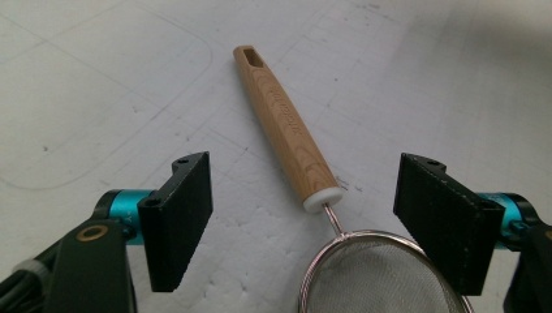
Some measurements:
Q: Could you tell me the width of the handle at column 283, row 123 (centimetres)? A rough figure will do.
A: 2 cm
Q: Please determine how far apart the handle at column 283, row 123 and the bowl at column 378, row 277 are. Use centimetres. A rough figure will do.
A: 9 cm
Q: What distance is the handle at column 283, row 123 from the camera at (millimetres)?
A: 151 mm
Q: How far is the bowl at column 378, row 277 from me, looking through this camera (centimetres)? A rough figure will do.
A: 13 cm
